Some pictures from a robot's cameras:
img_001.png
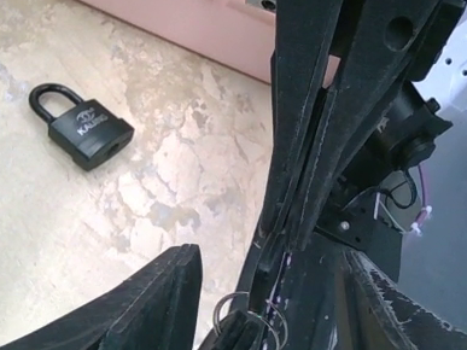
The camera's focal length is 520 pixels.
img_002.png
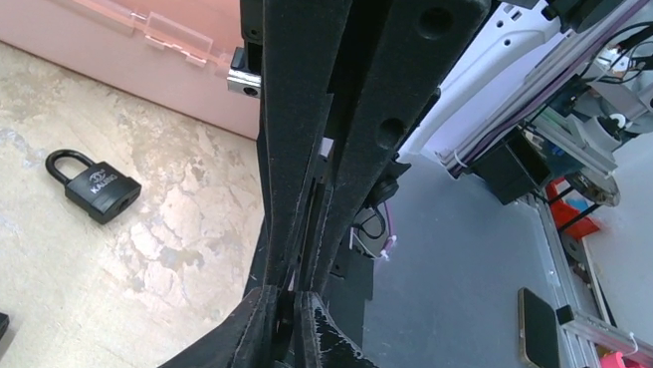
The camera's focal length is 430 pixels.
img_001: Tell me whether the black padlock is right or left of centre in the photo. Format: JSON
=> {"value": "left"}
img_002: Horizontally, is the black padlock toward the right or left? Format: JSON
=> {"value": "left"}
